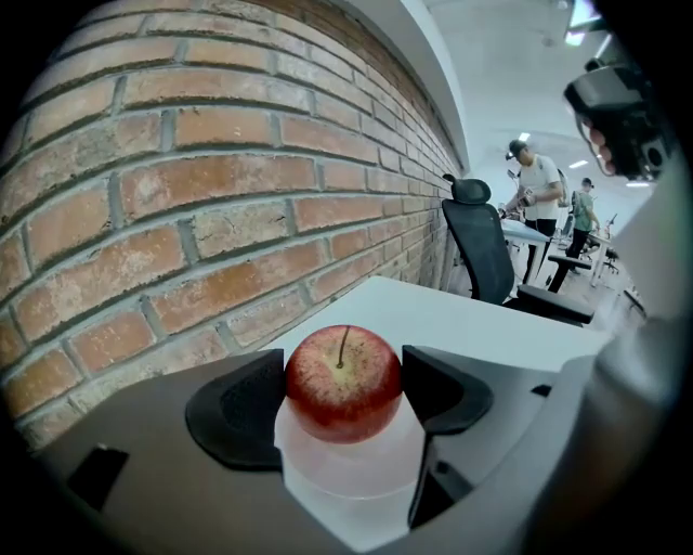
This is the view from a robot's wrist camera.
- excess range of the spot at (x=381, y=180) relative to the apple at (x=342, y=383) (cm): 27
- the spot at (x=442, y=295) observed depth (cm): 27
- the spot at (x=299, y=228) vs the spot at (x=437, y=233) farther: spot at (x=437, y=233)
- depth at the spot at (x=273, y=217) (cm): 18
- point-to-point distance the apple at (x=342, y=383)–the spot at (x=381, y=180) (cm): 39
